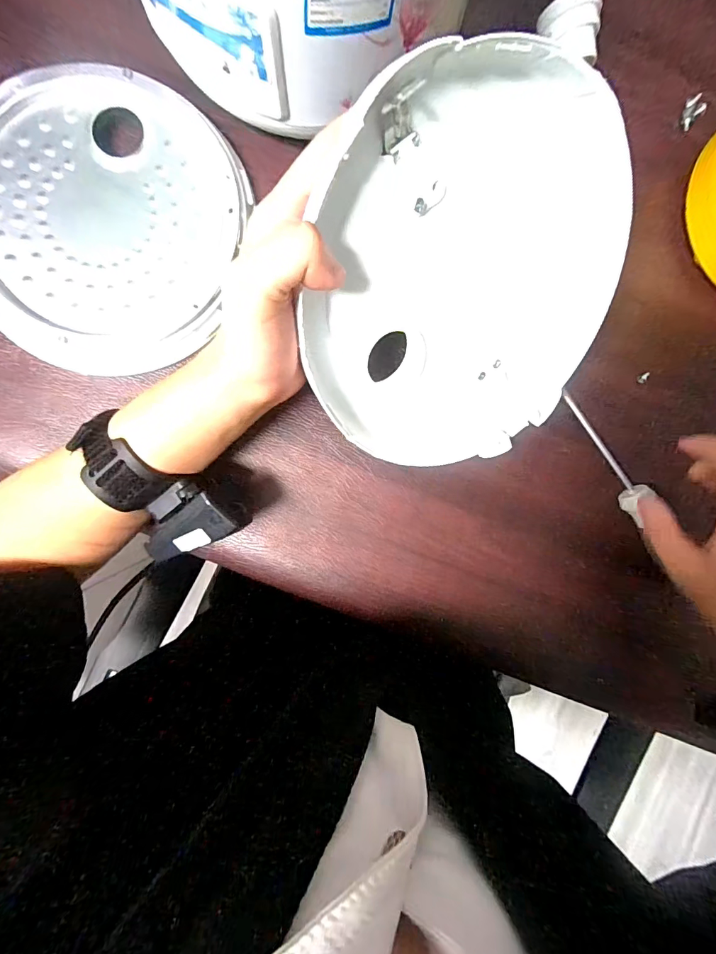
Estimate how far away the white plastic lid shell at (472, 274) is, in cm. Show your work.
Opposite edges: (453, 37), (453, 464)
Physical size ≈ 24.5 cm
Apparent size = 464 - 37 = 427 px
Focal length ≈ 430 px
Distance from the camera = focal length * physical size / apparent size = 430 * 24.5 / 427 = 24.7 cm
